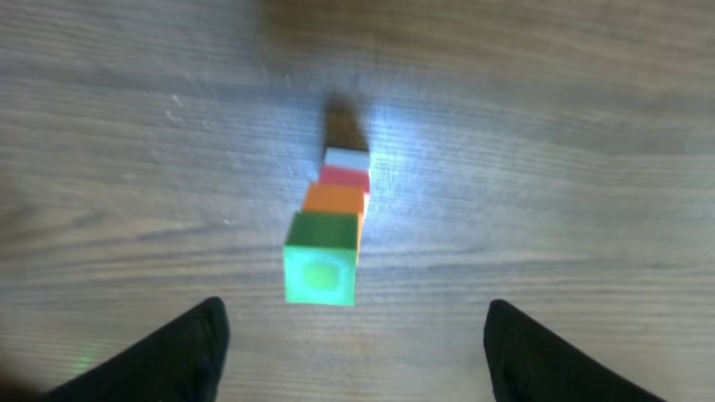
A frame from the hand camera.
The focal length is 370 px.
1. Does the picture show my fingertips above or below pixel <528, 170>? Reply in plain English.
The fingertips appear below pixel <528, 170> in the picture.
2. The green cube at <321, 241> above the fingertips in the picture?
Yes.
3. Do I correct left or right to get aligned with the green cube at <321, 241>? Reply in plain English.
The green cube at <321, 241> lies to the gripper's left.
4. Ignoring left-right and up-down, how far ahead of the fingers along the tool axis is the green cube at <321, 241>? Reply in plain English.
Along the tool axis, the green cube at <321, 241> sits beyond the tool tip by 0.041 metres.
